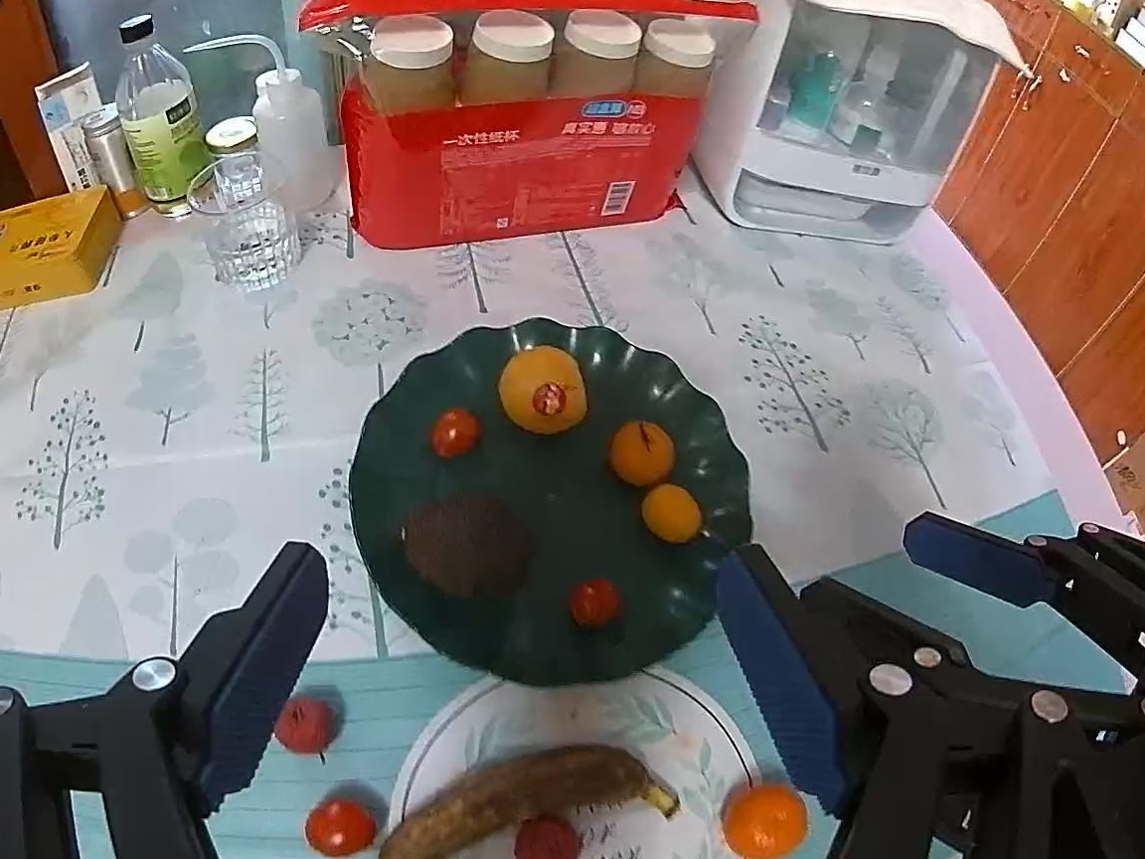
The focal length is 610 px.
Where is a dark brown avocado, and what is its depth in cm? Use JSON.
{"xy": [467, 546], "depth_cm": 29.6}
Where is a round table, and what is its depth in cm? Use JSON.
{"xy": [122, 417], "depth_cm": 38.6}
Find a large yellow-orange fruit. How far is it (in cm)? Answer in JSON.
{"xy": [542, 389], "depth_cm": 36.5}
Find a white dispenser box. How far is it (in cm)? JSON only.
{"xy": [838, 88], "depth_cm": 43.6}
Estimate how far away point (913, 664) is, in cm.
10.5
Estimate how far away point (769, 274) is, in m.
0.519
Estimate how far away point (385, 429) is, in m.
0.374
